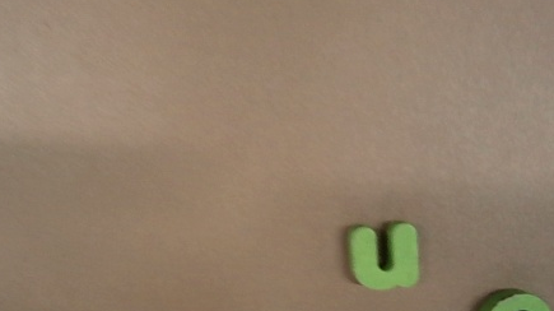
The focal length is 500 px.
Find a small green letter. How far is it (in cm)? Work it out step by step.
Pixel: (400, 272)
Edge pixels: (351, 259), (418, 253)
Apparent size = √((418 − 351)² + (259 − 253)²) = 67 px
Real size ≈ 2.5 cm
Depth = focal length × real size ÷ apparent size = 500 × 2.5 ÷ 67 = 18.7 cm
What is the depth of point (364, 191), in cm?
18.5
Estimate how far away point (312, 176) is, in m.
0.186
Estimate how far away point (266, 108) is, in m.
0.184
